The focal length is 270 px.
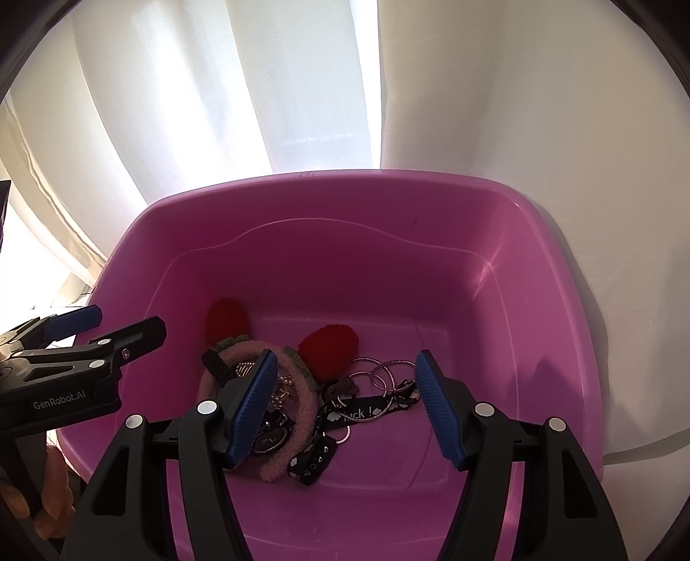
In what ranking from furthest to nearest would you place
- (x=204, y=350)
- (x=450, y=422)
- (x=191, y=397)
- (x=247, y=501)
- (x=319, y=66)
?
(x=204, y=350)
(x=191, y=397)
(x=247, y=501)
(x=319, y=66)
(x=450, y=422)

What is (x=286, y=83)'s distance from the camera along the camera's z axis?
0.422 feet

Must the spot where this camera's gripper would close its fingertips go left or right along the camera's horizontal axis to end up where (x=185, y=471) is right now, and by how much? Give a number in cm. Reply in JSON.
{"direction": "left", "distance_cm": 4.2}

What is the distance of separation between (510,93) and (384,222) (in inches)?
5.53

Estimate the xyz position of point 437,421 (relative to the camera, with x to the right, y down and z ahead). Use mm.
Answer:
(32, 46, 83)

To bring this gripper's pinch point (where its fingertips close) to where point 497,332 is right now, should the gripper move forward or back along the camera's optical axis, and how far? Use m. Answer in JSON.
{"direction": "forward", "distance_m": 0.058}

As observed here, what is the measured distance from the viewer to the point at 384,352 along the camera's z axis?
11.52 inches

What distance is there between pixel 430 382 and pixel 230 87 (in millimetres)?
254

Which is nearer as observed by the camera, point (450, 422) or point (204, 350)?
point (450, 422)

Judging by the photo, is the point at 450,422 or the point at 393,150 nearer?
the point at 450,422

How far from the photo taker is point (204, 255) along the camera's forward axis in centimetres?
25.4

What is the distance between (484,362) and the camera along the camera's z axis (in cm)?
20.3

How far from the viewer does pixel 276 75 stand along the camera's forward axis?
122 millimetres

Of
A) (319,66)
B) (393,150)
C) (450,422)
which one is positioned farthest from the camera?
(393,150)

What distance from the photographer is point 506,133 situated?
0.426 ft

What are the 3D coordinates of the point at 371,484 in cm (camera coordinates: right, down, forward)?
(2.5, 19.0, 21.5)

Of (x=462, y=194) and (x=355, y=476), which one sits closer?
(x=462, y=194)

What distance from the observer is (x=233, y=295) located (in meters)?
0.304

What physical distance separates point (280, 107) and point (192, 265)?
0.650 feet

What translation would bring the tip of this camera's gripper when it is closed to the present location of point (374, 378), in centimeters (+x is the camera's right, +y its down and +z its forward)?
(2.9, 5.5, 14.8)

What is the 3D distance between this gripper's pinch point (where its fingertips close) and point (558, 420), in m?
0.098

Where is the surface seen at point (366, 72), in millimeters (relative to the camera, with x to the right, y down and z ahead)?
(13, -149, 133)

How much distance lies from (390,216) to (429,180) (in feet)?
0.144

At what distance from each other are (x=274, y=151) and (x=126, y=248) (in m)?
0.166

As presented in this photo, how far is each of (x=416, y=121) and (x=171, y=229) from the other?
0.241 metres

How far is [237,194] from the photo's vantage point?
0.650 feet

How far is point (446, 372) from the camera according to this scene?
0.270 m
